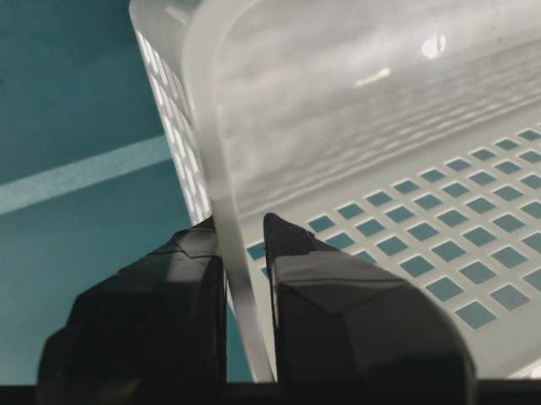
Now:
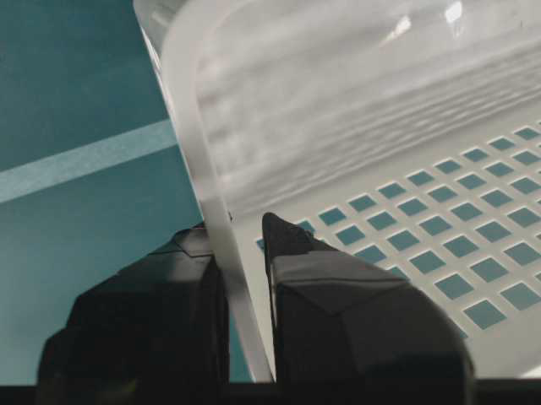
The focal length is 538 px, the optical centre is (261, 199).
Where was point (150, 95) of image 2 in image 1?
[142, 114]
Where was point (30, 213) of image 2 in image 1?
[26, 225]
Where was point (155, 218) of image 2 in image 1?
[143, 229]
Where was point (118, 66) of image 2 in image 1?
[113, 87]
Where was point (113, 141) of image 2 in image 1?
[107, 157]
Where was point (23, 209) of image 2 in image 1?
[19, 221]
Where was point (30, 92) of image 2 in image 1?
[30, 110]
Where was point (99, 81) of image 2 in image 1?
[95, 101]
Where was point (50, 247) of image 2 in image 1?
[43, 257]
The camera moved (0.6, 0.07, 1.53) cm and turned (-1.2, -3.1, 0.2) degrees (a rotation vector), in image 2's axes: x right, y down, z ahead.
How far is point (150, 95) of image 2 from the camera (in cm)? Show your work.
Same point in image 1: (142, 114)
Lens distortion: small
With the camera's turn undone = (142, 114) rotated by (1.2, 3.1, -0.2) degrees = (172, 104)
Disparity in x = 172 - 150 = 22 px
Pixels from centre = 172 - 261 = -89 px
Depth = (focal length × move right - pixels from centre × move ahead) / disparity = (538 × 0.6 - (-89) × 1.53) / 22 = (322.8 - (-136.17)) / 22 = 458.97 / 22 = 20.9 cm
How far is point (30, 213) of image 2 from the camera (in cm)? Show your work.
Same point in image 1: (26, 225)
Lens distortion: small
With the camera's turn undone = (26, 225) rotated by (1.2, 3.1, -0.2) degrees = (60, 214)
Disparity in x = 60 - 30 = 30 px
Pixels from centre = 60 - 261 = -201 px
Depth = (focal length × move right - pixels from centre × move ahead) / disparity = (538 × 0.6 - (-201) × 1.53) / 30 = (322.8 - (-307.53)) / 30 = 630.33 / 30 = 21.0 cm
